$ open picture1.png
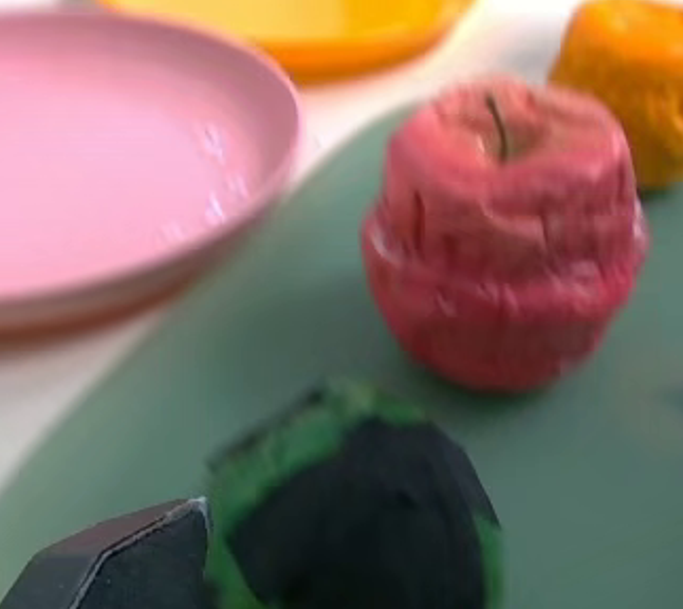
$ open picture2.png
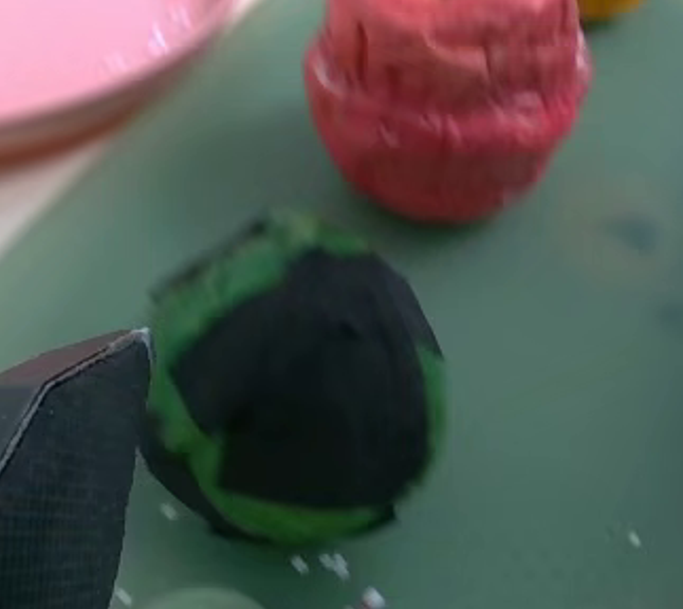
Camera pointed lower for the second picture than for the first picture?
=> yes
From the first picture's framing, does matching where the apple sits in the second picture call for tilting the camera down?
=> yes
